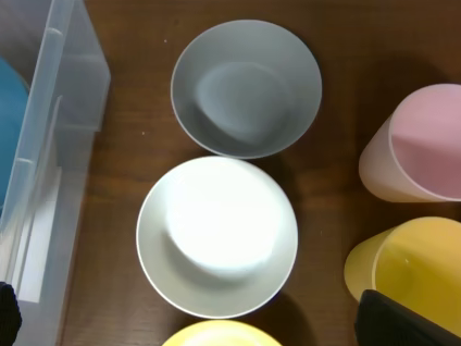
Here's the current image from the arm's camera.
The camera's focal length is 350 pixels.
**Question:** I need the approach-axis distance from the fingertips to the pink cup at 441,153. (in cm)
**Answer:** 18.9 centimetres

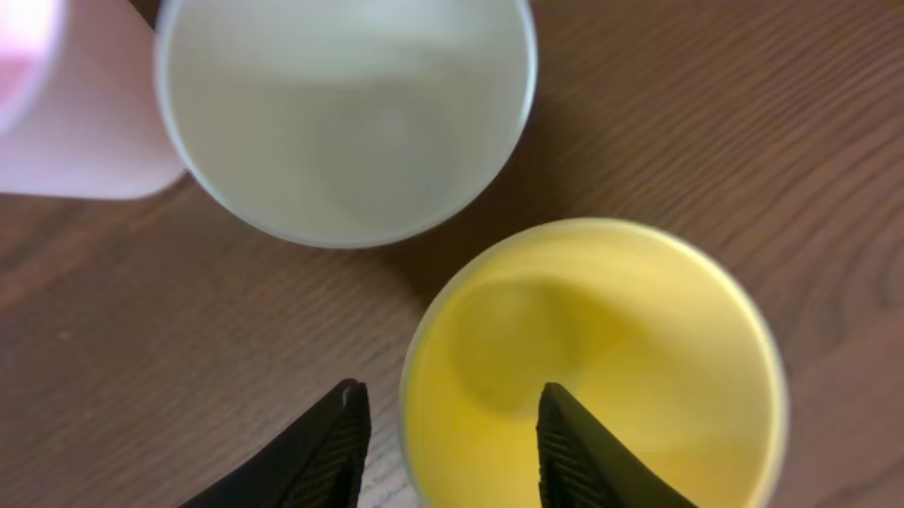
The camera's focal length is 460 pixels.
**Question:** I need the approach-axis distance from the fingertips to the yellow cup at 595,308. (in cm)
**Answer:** 7.0 centimetres

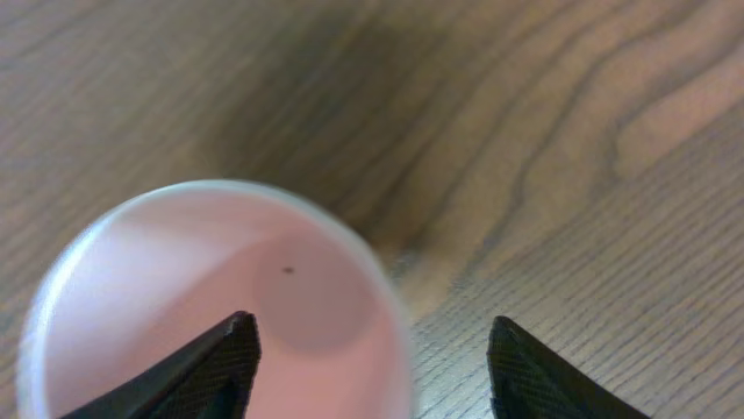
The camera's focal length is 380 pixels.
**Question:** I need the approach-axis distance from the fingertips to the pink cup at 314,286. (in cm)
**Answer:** 5.7 centimetres

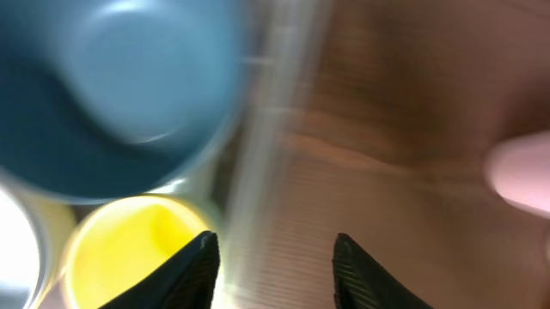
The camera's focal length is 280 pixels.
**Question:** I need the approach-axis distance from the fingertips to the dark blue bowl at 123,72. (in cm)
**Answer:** 16.3 centimetres

